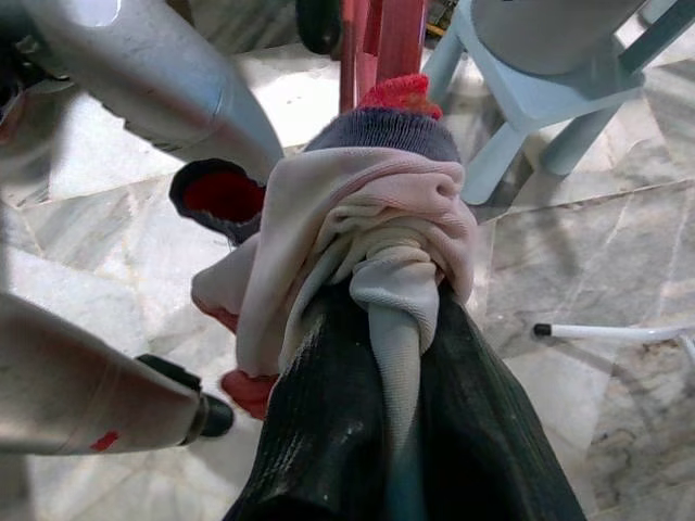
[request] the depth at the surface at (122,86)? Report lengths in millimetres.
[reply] 284 mm
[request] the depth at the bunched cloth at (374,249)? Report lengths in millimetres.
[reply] 72 mm
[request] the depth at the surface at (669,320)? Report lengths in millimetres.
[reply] 943 mm
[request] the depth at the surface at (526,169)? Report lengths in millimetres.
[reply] 1031 mm
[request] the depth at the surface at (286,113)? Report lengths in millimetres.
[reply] 1008 mm
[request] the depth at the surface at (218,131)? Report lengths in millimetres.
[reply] 341 mm
